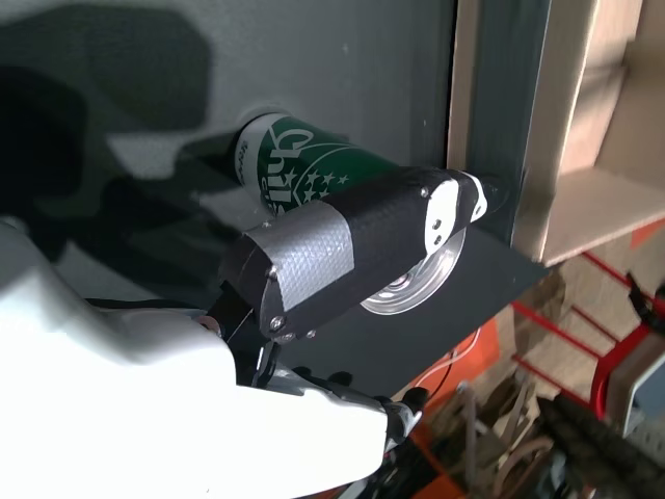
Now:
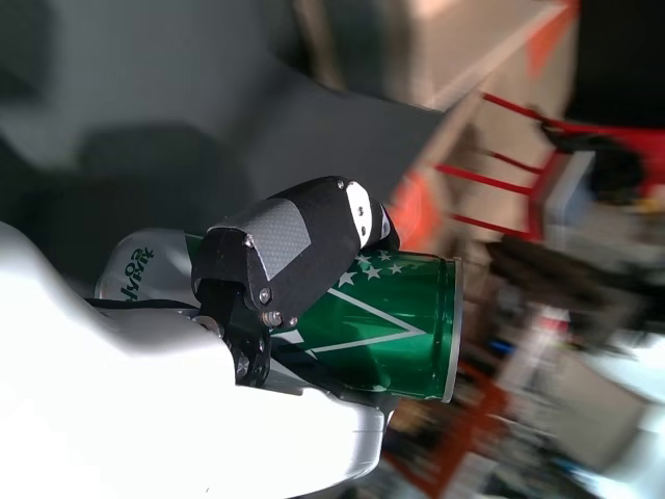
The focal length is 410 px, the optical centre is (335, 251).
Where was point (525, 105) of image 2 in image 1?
[619, 269]
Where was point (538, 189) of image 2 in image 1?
[610, 357]
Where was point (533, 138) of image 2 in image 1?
[619, 305]
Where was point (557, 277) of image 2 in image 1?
[614, 464]
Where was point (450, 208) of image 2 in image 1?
[511, 347]
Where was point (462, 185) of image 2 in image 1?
[532, 329]
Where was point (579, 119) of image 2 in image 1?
out of view
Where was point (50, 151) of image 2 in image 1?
[223, 203]
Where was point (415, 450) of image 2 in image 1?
out of view
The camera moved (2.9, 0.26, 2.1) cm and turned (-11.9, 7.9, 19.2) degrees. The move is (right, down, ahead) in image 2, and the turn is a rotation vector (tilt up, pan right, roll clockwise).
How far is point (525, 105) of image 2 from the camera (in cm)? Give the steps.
Match in image 1: (619, 269)
Lens distortion: small
Without the rotation = (619, 269) rotated by (11.9, -7.9, -19.2) degrees = (528, 105)
Parallax in x = 528 - 525 = 3 px, too small to triangulate
Estimated depth ≈ 271.5 cm
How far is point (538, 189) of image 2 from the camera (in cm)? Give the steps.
Match in image 1: (610, 357)
Lens distortion: small
Without the rotation = (610, 357) rotated by (11.9, -7.9, -19.2) degrees = (537, 188)
Parallax in x = 537 - 538 = -1 px, too small to triangulate
Estimated depth ≈ 172.4 cm
